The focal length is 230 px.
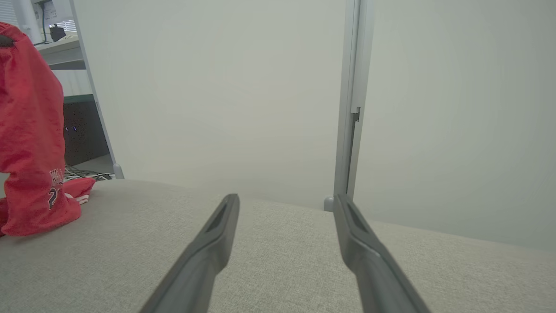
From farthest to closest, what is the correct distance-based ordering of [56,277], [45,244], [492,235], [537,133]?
[492,235] → [537,133] → [45,244] → [56,277]

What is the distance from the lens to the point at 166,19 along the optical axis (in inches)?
29.15

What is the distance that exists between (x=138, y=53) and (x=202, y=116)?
306 millimetres

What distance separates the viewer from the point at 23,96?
293 mm

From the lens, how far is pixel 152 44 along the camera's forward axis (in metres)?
0.787

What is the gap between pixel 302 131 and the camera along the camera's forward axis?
677 millimetres

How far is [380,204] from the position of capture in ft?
2.059

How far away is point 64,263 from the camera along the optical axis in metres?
0.255

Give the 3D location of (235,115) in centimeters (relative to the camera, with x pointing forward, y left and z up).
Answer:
(74.7, 13.3, 12.6)

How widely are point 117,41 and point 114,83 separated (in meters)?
0.154

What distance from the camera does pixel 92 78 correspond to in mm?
937

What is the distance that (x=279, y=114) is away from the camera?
0.691m

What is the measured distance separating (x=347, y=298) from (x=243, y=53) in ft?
2.153

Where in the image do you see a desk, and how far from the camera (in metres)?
(60,51), 1.105 metres

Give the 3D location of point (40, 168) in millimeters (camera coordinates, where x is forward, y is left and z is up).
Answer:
(320, 332, -17)

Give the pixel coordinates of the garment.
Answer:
[23, 131]

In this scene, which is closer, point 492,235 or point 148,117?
point 492,235

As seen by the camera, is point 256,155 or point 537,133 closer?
point 537,133

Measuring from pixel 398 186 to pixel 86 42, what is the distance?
3.897ft
